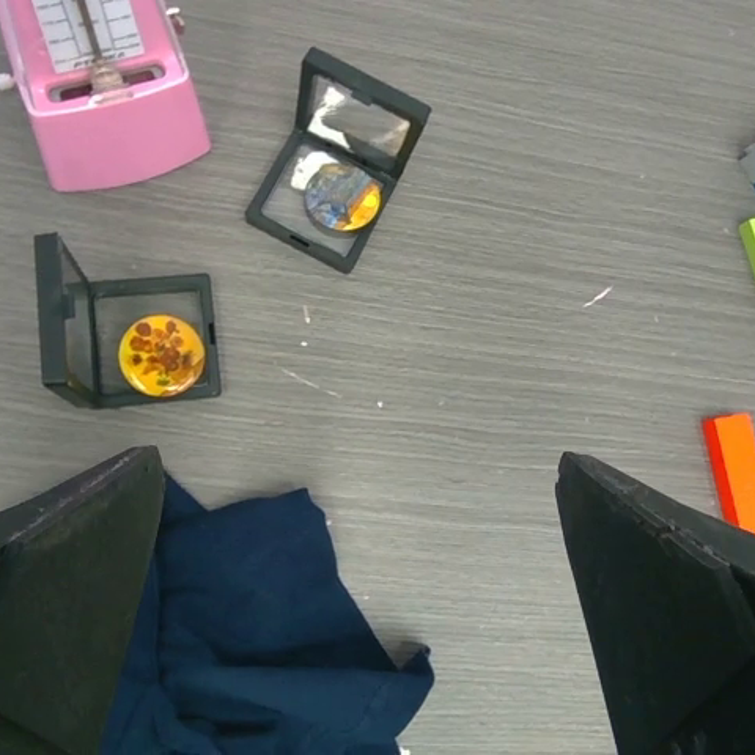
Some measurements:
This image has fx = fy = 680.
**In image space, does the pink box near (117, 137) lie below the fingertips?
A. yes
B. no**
B. no

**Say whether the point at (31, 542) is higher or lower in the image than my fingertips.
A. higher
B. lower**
B. lower

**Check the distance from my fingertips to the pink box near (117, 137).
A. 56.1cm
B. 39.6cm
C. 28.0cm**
C. 28.0cm

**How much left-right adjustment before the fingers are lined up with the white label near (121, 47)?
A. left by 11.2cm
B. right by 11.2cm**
A. left by 11.2cm

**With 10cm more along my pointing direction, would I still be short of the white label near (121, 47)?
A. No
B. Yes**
B. Yes

